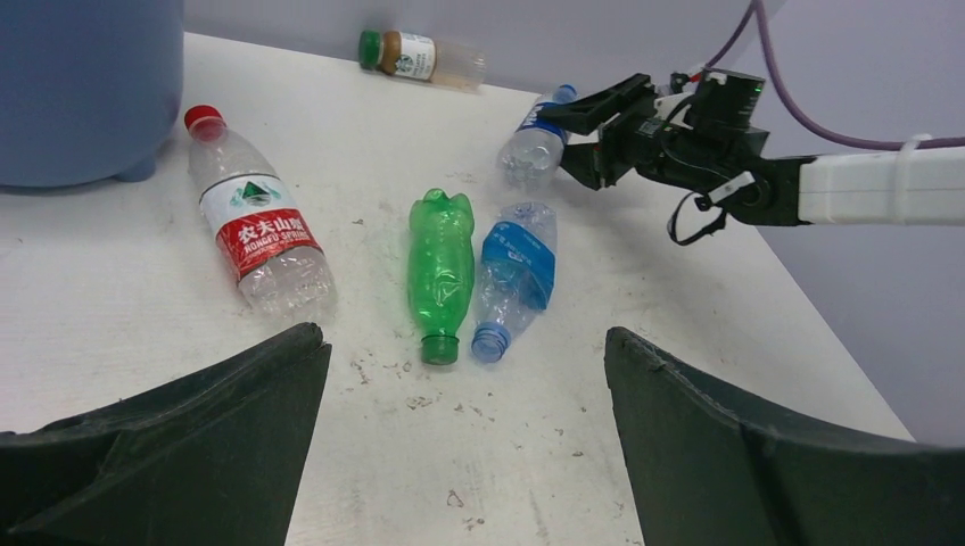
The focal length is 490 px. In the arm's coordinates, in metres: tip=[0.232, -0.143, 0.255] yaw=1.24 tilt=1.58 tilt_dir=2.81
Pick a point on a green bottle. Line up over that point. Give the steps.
Green bottle: pixel (440, 215)
Where the gripper would land: (329, 523)
Gap right in the image ≈ 0.039 m
Gap up in the image ≈ 0.249 m
Image right, in the arm's axes = (cos(yaw), sin(yaw)) = (cos(1.24), sin(1.24)) = (0.325, 0.946)
Image up, in the arm's axes = (-sin(yaw), cos(yaw)) = (-0.946, 0.325)
Move = gap right * image right + gap up * image up = 0.039 * (0.325, 0.946) + 0.249 * (-0.946, 0.325) = (-0.223, 0.118) m
New position = tip + move = (0.232, -0.143) + (-0.223, 0.118) = (0.009, -0.025) m
Distance to move = sqrt((-0.223)^2 + 0.118^2) = 0.252 m
Lined up before the move (within 0.02 m)? 0.252 >= 0.02, so no
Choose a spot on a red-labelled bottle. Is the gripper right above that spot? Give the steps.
Red-labelled bottle: pixel (270, 247)
Where the gripper would land: (329, 523)
Gap right in the image ≈ -0.089 m
Gap up in the image ≈ 0.172 m
Image right, in the arm's axes = (cos(yaw), sin(yaw)) = (cos(1.24), sin(1.24)) = (0.325, 0.946)
Image up, in the arm's axes = (-sin(yaw), cos(yaw)) = (-0.946, 0.325)
Move = gap right * image right + gap up * image up = -0.089 * (0.325, 0.946) + 0.172 * (-0.946, 0.325) = (-0.192, -0.028) m
New position = tip + move = (0.232, -0.143) + (-0.192, -0.028) = (0.040, -0.171) m
Distance to move = sqrt((-0.192)^2 + (-0.028)^2) = 0.194 m
Lined up (within 0.02 m)? 0.194 >= 0.02, so no
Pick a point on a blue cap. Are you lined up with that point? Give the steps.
Blue cap: pixel (491, 340)
Where the gripper would land: (329, 523)
Gap right in the image ≈ 0.102 m
Gap up in the image ≈ 0.150 m
Image right, in the arm's axes = (cos(yaw), sin(yaw)) = (cos(1.24), sin(1.24)) = (0.325, 0.946)
Image up, in the arm's axes = (-sin(yaw), cos(yaw)) = (-0.946, 0.325)
Move = gap right * image right + gap up * image up = 0.102 * (0.325, 0.946) + 0.150 * (-0.946, 0.325) = (-0.109, 0.145) m
New position = tip + move = (0.232, -0.143) + (-0.109, 0.145) = (0.123, 0.002) m
Distance to move = sqrt((-0.109)^2 + 0.145^2) = 0.181 m
Lined up (within 0.02 m)? 0.181 >= 0.02, so no
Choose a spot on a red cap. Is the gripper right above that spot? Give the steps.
Red cap: pixel (203, 110)
Where the gripper would land: (329, 523)
Gap right in the image ≈ -0.184 m
Gap up in the image ≈ 0.309 m
Image right, in the arm's axes = (cos(yaw), sin(yaw)) = (cos(1.24), sin(1.24)) = (0.325, 0.946)
Image up, in the arm's axes = (-sin(yaw), cos(yaw)) = (-0.946, 0.325)
Move = gap right * image right + gap up * image up = -0.184 * (0.325, 0.946) + 0.309 * (-0.946, 0.325) = (-0.352, -0.074) m
New position = tip + move = (0.232, -0.143) + (-0.352, -0.074) = (-0.120, -0.217) m
Distance to move = sqrt((-0.352)^2 + (-0.074)^2) = 0.360 m
Lined up (within 0.02 m)? 0.360 >= 0.02, so no
